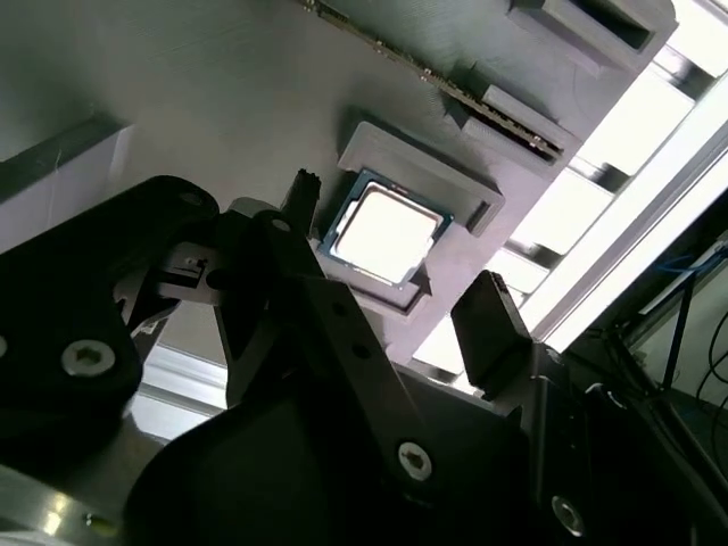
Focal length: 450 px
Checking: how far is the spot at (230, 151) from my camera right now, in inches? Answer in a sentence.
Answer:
The spot at (230, 151) is at a depth of 6.3 in.
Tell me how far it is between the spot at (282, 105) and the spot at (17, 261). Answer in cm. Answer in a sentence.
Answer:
Measured point to point, the spot at (282, 105) and the spot at (17, 261) are 10.0 cm apart.
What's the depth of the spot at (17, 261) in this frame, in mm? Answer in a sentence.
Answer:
Looking through the camera, the spot at (17, 261) is about 71 mm away.
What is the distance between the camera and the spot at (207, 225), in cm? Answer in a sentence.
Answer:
From the lens, the spot at (207, 225) is about 10.4 cm away.
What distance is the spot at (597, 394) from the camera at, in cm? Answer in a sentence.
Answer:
Seen from the camera, the spot at (597, 394) lies at a depth of 11.0 cm.
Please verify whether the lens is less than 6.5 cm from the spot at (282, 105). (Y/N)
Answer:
N
